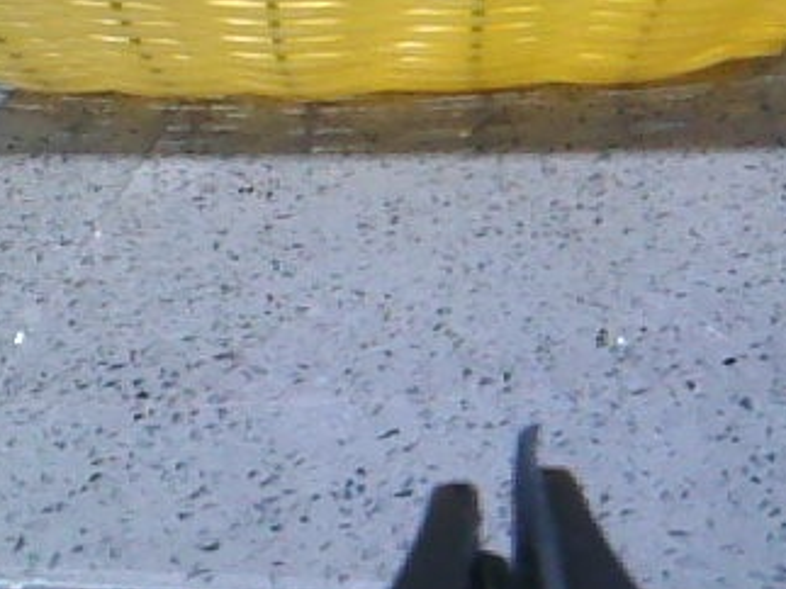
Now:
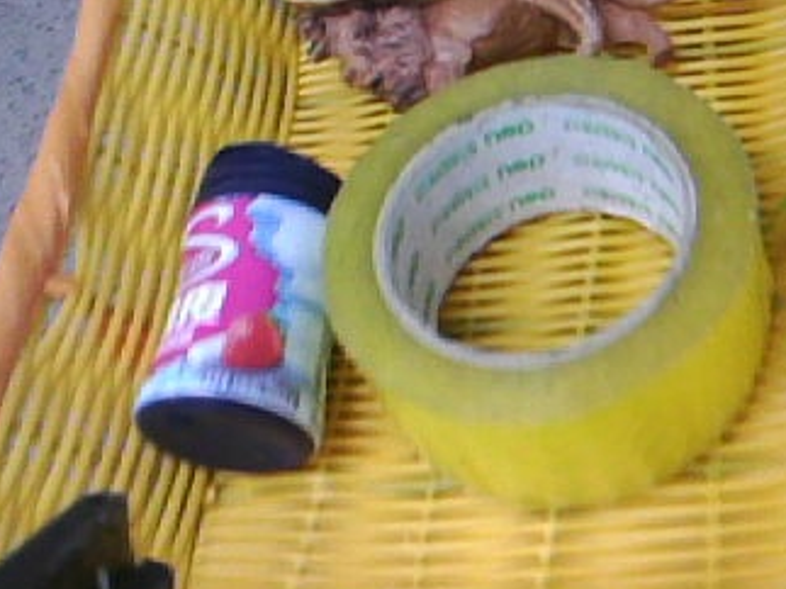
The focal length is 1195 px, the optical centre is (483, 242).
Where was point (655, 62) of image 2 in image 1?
out of view
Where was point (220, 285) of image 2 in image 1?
out of view
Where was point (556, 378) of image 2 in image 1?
out of view
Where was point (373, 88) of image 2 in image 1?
out of view
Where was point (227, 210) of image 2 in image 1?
out of view
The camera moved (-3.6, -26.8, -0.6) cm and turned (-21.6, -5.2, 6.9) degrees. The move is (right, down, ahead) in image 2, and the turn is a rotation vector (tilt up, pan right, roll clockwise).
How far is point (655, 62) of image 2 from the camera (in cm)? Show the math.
In image 1: out of view, so can't triangulate
Depth ≈ 37.2 cm
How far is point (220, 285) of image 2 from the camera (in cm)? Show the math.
In image 1: out of view, so can't triangulate
Depth ≈ 31.3 cm
